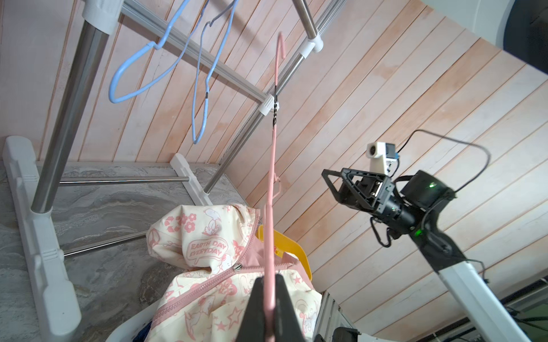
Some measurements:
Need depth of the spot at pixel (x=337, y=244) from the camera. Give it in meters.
It's 0.785 m away.
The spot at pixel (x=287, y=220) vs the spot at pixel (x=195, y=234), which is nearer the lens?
The spot at pixel (x=195, y=234) is closer to the camera.
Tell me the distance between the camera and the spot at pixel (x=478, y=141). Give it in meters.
Approximately 0.593 m.
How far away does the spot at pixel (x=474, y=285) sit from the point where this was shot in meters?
Roughly 0.342 m.
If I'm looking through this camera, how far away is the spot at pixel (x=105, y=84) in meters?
0.436 m or so.
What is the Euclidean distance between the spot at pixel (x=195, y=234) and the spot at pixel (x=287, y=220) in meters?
About 0.600 m, straight-line.
